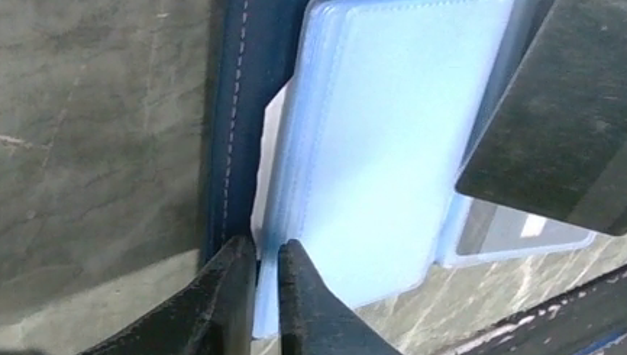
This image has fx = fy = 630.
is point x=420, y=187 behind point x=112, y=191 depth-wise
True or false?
True

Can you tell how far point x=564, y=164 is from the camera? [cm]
16.8

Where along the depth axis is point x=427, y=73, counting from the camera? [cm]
14.3

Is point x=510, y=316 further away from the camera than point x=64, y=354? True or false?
True

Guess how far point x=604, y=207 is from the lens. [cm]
17.7

